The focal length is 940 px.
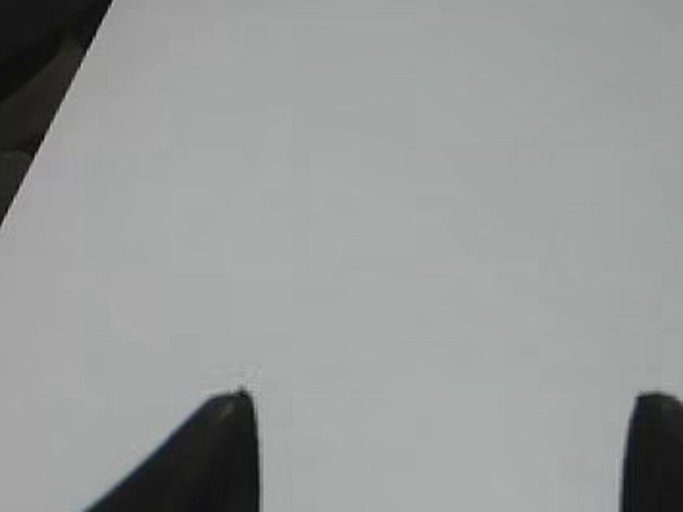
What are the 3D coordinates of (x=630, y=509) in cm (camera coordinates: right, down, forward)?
(3.5, 3.1, 11.3)

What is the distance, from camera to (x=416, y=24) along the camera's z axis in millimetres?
507

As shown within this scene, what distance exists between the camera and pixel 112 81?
1.704 ft

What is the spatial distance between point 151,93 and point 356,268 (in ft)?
0.556

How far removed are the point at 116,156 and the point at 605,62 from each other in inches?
9.86

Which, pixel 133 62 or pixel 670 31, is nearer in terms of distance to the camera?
pixel 670 31

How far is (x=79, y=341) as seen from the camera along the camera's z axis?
41.8cm

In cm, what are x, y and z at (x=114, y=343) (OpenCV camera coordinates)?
(-9.6, 3.7, 41.4)

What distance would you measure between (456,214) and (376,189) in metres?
0.042

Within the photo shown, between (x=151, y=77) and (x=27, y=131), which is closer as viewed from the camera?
(x=151, y=77)

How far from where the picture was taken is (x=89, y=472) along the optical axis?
0.379m

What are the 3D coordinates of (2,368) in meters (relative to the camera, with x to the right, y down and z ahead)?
(-0.142, 0.047, 0.417)

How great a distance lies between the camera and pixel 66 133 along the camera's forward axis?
501 millimetres

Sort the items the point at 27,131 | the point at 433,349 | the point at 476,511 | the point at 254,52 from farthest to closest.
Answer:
the point at 27,131
the point at 254,52
the point at 433,349
the point at 476,511

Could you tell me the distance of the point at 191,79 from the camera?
1.672 ft

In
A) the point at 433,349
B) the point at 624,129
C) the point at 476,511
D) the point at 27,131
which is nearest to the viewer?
the point at 476,511

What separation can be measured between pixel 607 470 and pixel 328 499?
0.337 feet

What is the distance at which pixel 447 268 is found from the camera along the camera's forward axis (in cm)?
40.6

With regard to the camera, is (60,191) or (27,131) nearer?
(60,191)

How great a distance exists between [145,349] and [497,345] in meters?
0.148

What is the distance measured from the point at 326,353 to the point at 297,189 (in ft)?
0.303

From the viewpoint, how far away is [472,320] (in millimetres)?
389

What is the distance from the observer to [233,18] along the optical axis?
21.08 inches
